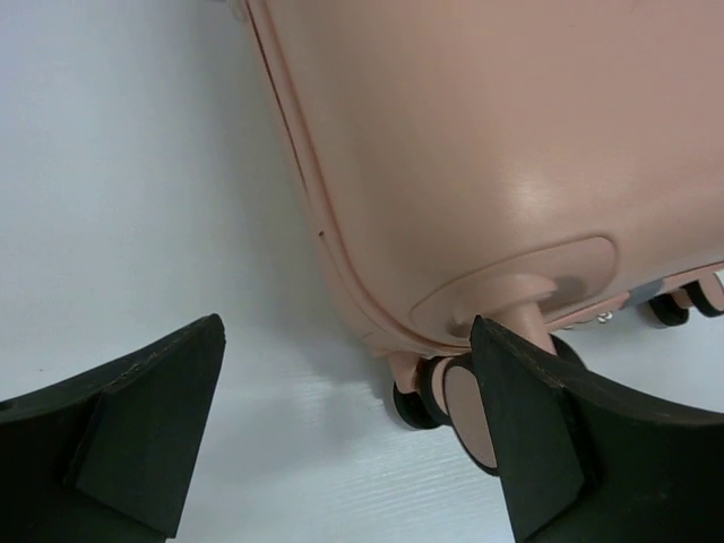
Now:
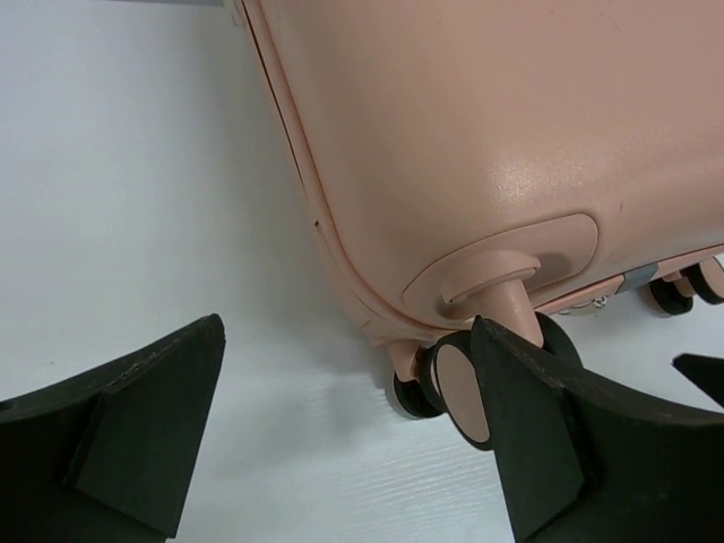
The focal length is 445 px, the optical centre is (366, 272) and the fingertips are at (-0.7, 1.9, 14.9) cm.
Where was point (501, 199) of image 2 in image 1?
[520, 222]
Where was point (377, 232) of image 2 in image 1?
[388, 248]
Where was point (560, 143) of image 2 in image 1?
[579, 163]
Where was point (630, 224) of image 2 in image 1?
[646, 245]
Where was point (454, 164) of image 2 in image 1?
[471, 183]
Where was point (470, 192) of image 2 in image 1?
[487, 213]
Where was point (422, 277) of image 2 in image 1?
[434, 297]
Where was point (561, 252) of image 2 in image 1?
[578, 275]
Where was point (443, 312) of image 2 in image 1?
[453, 332]
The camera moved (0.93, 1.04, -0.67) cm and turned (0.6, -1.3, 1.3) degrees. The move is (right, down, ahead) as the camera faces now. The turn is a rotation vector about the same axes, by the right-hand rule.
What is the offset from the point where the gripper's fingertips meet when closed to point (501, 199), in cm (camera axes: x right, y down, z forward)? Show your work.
In image 1: (520, 222)
Lens distortion: small
Without the rotation = (520, 222) rotated by (-0.6, 1.3, -1.3) degrees = (530, 223)
Shift in x = 530 - 501 = 29 px
Pixels from centre = 530 - 366 = 164 px
Depth = (focal length * move right - pixels from centre * move ahead) / shift = (445 * 0.93 - 164 * (-0.67)) / 29 = (413.85 - (-109.88)) / 29 = 523.73 / 29 = 18.1 cm
Right of the camera = (x - centre x) * depth / focal length = (501 - 366) * 18.1 / 445 = 5.5 cm
Down from the camera = (y - centre y) * depth / focal length = (199 - 272) * 18.1 / 445 = -3.0 cm
From the fingertips = (right, down, depth) - fingertips = (5.5, -3.0, 18.1) - (-0.7, 1.9, 14.9) = (6.2, -4.9, 3.2) cm
Is that point where the fingertips would close? no
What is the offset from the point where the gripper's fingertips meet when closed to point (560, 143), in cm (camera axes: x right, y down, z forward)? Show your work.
In image 1: (579, 163)
Lens distortion: small
Without the rotation = (579, 163) rotated by (-0.6, 1.3, -1.3) degrees = (588, 162)
Shift in x = 588 - 560 = 28 px
Pixels from centre = 588 - 366 = 222 px
Depth = (focal length * move right - pixels from centre * move ahead) / shift = (445 * 0.93 - 222 * (-0.67)) / 28 = (413.85 - (-148.74)) / 28 = 562.59 / 28 = 20.1 cm
Right of the camera ~ 8.9 cm
Down from the camera ~ -5.9 cm
From the fingertips = (right, down, depth) - fingertips = (8.9, -5.9, 20.1) - (-0.7, 1.9, 14.9) = (9.6, -7.8, 5.2) cm
Is that point where the fingertips would close? no
